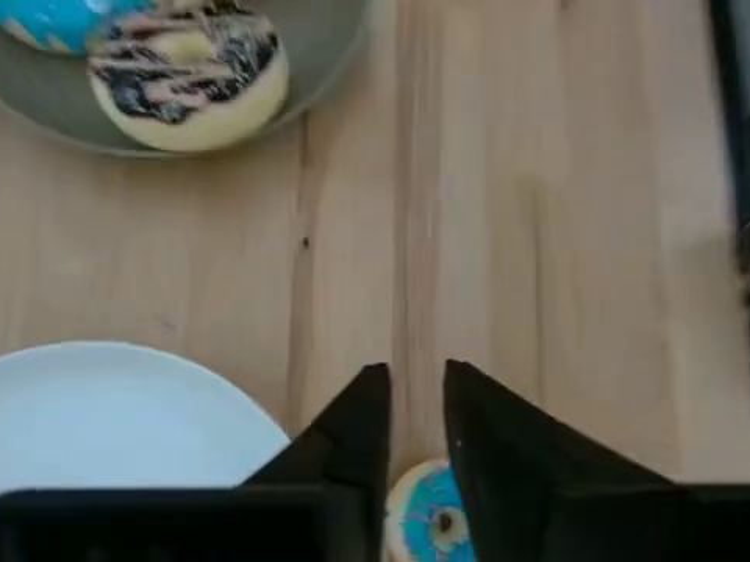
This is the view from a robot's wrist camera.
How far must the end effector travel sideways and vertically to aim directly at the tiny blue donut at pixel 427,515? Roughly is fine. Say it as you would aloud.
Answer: right by eighteen millimetres; down by one hundred twenty millimetres
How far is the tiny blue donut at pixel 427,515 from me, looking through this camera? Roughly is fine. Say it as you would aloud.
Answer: two hundred twenty-seven millimetres
